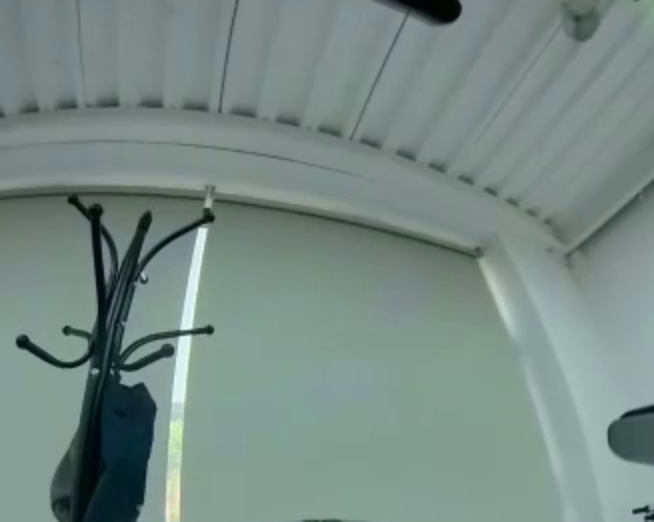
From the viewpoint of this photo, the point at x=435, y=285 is 1.64 m away.
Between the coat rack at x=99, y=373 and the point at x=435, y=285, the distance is 1.59 m.
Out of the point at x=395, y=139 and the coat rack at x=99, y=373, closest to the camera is the coat rack at x=99, y=373.
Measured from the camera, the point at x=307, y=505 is 0.69 m away.
